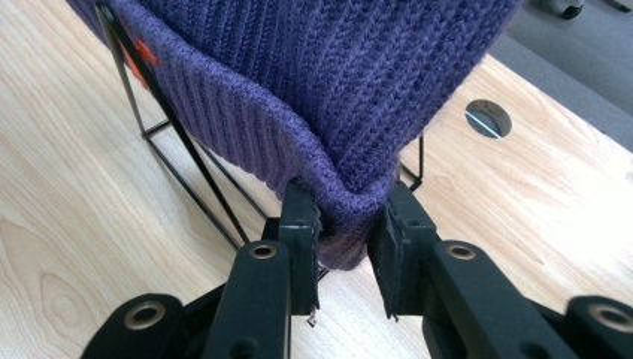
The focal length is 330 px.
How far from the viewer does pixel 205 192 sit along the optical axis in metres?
0.264

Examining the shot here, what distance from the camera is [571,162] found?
317 millimetres

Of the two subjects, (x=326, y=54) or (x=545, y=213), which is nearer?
(x=326, y=54)

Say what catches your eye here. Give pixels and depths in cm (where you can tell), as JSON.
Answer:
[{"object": "folded brim", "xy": [329, 186], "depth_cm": 7.3}, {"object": "small orange tag", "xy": [144, 57]}]

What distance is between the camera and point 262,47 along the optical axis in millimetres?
83

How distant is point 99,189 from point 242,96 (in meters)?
0.238

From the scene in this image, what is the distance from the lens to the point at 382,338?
22.9 cm

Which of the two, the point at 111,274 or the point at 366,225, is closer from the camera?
the point at 366,225

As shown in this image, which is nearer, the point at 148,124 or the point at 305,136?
the point at 305,136

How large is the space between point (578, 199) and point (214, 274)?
0.328m

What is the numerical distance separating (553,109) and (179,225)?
15.38 inches

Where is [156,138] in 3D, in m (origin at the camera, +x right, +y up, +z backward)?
(-0.139, 0.035, -0.281)

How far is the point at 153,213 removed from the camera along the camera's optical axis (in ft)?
0.826

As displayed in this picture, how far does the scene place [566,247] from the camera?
0.904 feet

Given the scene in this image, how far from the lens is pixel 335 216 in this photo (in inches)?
2.99

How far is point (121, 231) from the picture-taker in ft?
0.798

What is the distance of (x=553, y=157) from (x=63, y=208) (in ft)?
1.428

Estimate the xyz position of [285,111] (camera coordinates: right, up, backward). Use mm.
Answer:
(-7, 16, -75)
